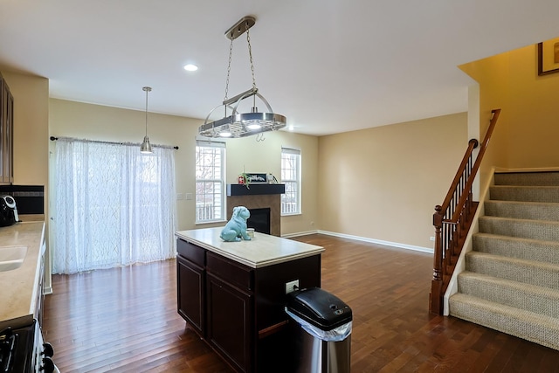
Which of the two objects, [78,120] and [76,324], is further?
[78,120]

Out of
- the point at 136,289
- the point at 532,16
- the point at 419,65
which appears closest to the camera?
the point at 532,16

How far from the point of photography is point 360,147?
22.4ft

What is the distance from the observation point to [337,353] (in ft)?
5.87

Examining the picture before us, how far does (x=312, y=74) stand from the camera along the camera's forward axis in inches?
132

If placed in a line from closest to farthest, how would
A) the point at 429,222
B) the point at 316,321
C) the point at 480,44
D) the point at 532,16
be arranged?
the point at 316,321
the point at 532,16
the point at 480,44
the point at 429,222

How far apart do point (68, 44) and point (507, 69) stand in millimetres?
6015

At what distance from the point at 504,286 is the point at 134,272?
15.8ft

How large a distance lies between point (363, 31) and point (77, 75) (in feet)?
10.7

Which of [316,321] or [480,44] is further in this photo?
[480,44]

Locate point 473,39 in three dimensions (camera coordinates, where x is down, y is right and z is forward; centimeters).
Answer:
(-132, 175, 254)

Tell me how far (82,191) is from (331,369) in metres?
4.33

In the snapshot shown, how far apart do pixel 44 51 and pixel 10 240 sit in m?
1.81

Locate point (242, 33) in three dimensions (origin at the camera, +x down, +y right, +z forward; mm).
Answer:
(-1296, -315, 2389)

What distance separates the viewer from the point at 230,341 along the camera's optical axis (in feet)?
6.80

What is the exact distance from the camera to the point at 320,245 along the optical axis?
6.34 m

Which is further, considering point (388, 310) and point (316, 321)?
point (388, 310)

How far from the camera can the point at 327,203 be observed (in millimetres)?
7645

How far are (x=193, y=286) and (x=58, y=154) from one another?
3.25 m

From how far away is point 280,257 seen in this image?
195cm

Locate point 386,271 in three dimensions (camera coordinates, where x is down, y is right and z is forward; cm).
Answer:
(136, 171, 451)

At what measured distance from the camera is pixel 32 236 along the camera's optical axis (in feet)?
7.98

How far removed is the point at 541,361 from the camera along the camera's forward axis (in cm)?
225
